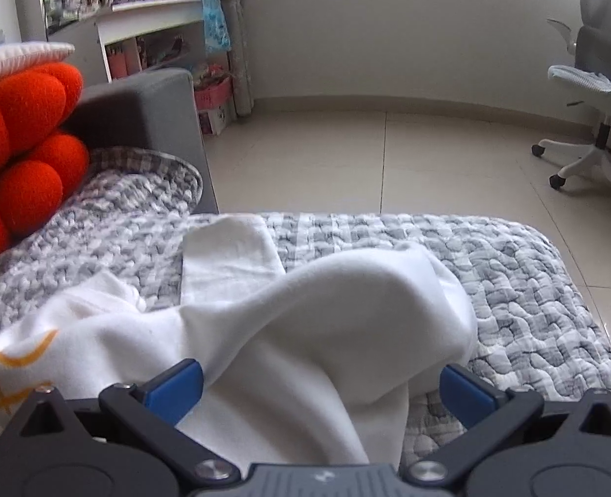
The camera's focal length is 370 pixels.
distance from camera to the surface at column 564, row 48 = 1.42 m.
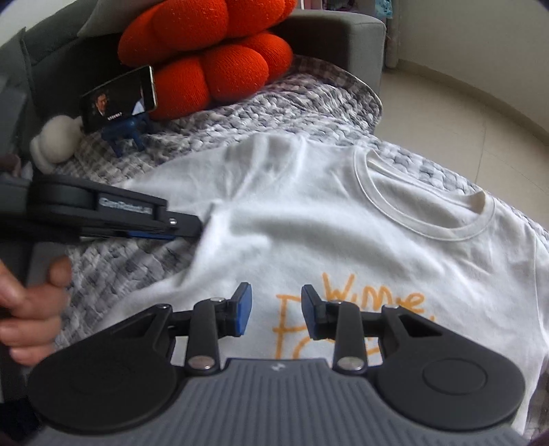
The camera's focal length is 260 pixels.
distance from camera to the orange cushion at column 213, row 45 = 0.37 m.
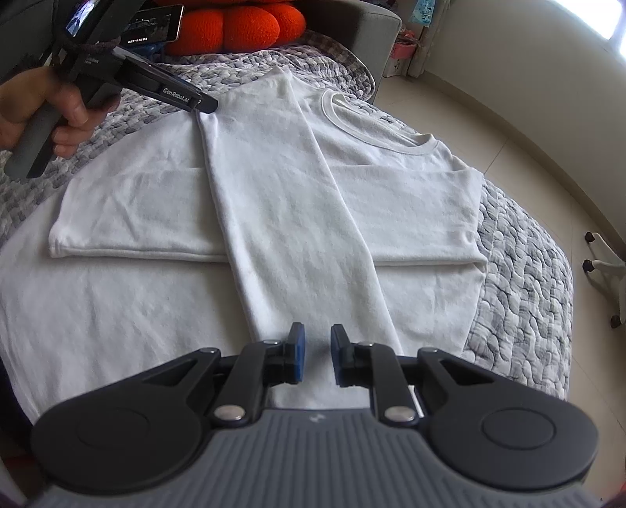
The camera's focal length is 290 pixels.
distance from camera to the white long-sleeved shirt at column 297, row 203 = 0.22 m.
